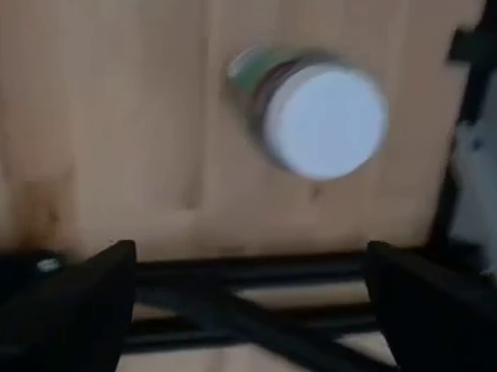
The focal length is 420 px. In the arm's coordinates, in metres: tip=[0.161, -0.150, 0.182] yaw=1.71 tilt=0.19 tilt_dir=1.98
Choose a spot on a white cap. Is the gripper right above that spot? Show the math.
White cap: pixel (325, 119)
Going straight down, the gripper lands at: (182, 135)
Error right in the image ≈ 0.054 m
Error up in the image ≈ 0.026 m
Image right, in the arm's axes = (cos(yaw), sin(yaw)) = (cos(1.71), sin(1.71)) = (-0.139, 0.990)
Image up, in the arm's axes = (-sin(yaw), cos(yaw)) = (-0.990, -0.139)
Move = error right × image right + error up × image up = 0.054 × (-0.139, 0.990) + 0.026 × (-0.990, -0.139) = (-0.033, 0.050) m
Goal = tip + move = (0.161, -0.150) + (-0.033, 0.050) = (0.128, -0.100) m
Distance to move = √((-0.033)² + 0.050²) = 0.060 m
Lined up (within 0.02 m)? 0.060 ≥ 0.02, so no
